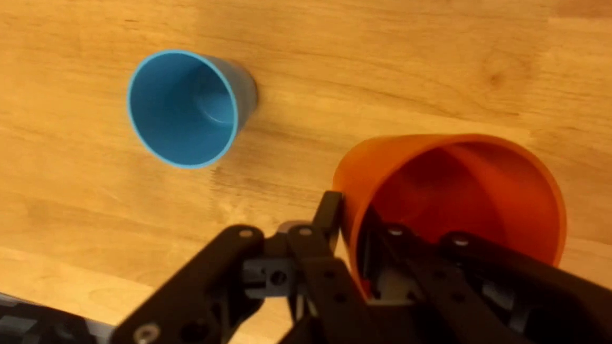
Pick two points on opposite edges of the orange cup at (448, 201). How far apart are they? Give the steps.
Real size ≈ 8.1 cm
Edge pixels: (344, 209), (560, 194)
Size in pixels = √((560 − 344)² + (209 − 194)²) = 217 px
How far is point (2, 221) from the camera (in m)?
0.442
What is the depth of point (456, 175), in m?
0.201
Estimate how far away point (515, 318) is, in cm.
10.5
